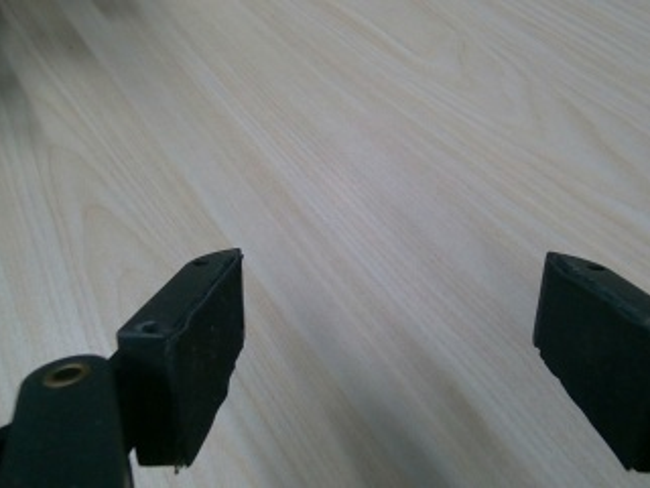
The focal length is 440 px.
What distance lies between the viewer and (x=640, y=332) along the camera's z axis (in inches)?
2.58

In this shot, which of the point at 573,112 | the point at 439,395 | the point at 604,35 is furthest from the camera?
the point at 604,35

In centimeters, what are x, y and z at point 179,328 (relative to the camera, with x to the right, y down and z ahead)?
(-2.2, 1.3, 6.8)

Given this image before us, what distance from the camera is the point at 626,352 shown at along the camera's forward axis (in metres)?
0.07

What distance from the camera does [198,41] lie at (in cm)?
23.2

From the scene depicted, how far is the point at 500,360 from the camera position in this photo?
133 millimetres

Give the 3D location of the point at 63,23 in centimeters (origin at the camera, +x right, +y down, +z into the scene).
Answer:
(-14.6, -12.4, 25.3)

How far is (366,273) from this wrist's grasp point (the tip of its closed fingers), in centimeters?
4.1

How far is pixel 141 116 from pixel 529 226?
174mm

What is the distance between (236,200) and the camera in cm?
17.5

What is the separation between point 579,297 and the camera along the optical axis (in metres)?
0.08

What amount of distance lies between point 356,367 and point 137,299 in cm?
8.0

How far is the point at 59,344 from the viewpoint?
0.497 ft

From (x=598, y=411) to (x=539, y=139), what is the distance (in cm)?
13.1

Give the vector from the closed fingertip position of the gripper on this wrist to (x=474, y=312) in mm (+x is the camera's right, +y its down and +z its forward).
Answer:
(34, 16, 30)

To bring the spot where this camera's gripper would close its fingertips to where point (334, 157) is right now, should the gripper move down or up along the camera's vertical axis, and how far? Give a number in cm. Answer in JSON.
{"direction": "up", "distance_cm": 4.2}

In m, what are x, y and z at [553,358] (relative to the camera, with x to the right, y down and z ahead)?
(0.047, 0.024, 0.089)

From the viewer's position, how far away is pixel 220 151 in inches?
7.47

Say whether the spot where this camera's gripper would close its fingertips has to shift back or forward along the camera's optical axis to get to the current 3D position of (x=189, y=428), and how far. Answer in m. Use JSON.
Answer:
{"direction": "back", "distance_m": 0.041}

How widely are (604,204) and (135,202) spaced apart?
0.594ft

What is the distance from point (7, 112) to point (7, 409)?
146 mm

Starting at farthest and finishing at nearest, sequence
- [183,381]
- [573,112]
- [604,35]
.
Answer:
[604,35] > [573,112] > [183,381]

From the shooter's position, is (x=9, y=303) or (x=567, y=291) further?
(x=9, y=303)

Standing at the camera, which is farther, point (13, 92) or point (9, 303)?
point (13, 92)

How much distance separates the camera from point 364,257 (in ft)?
0.51

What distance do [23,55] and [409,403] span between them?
260 mm
